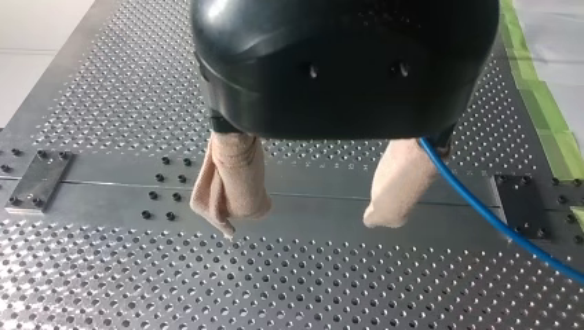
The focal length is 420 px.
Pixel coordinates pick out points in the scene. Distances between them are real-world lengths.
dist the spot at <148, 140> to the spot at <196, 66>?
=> 183 mm
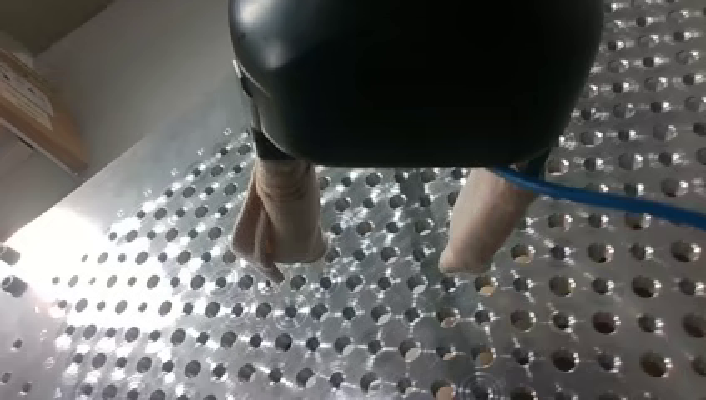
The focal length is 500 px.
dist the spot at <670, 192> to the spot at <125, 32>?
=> 2174 mm
